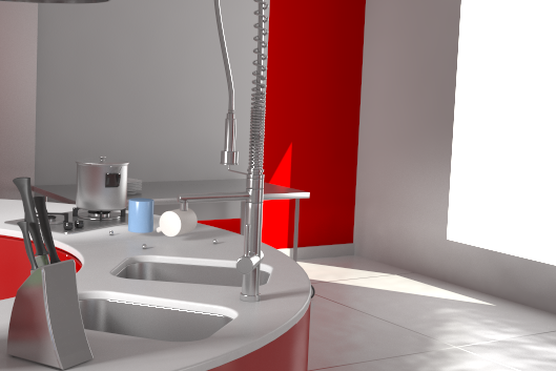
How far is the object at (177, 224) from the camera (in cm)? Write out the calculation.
Edge pixels: (159, 224), (197, 221)
Physical size ≈ 12.1 cm
Size in the image = √((197 - 159)² + (224 - 221)²) = 38 px
Focal length ≈ 930 px
Depth = focal length × physical size / size in the image = 930 × 12.1 / 38 = 296.1 cm
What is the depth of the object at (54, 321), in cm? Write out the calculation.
Edge pixels: (60, 261), (60, 369)
Physical size ≈ 19.9 cm
Size in the image = 369 - 261 = 108 px
Depth = focal length × physical size / size in the image = 930 × 19.9 / 108 = 171.4 cm
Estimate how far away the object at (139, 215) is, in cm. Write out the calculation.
Edge pixels: (140, 197), (140, 233)
Physical size ≈ 11.3 cm
Size in the image = 233 - 197 = 36 px
Depth = focal length × physical size / size in the image = 930 × 11.3 / 36 = 291.9 cm
